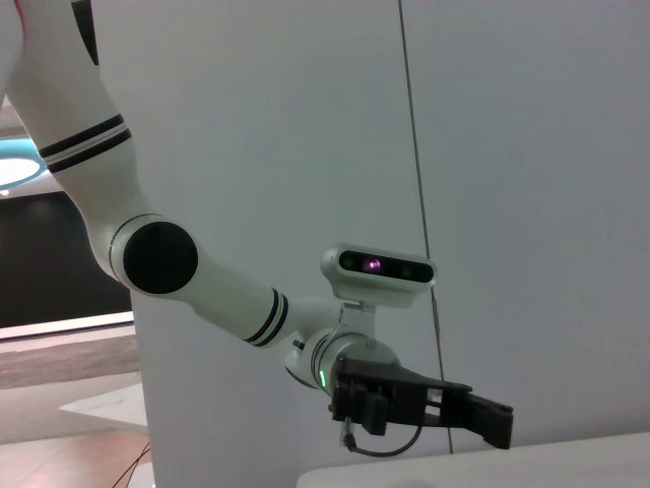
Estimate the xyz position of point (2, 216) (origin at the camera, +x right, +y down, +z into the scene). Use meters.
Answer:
(-2.366, -0.212, 4.463)

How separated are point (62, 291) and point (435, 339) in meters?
4.271

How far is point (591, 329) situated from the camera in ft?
2.569

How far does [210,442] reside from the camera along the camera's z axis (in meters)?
0.788

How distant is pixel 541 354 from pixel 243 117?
0.476 m

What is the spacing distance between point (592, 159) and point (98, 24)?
0.617m

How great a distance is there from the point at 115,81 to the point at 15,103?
12.95 inches

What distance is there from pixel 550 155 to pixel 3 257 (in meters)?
4.571

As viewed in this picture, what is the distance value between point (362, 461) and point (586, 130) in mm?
495

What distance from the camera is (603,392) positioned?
794mm

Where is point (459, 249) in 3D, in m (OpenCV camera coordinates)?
(0.159, 0.005, 0.767)

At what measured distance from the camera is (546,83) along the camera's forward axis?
29.43 inches

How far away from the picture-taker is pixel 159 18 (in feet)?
2.424

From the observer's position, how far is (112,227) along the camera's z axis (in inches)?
18.38

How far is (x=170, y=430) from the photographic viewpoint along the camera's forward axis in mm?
785

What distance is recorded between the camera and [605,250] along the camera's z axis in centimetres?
77.1

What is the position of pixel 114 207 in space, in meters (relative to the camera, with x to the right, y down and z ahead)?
(-0.164, -0.028, 0.466)

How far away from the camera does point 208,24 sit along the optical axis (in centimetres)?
73.8
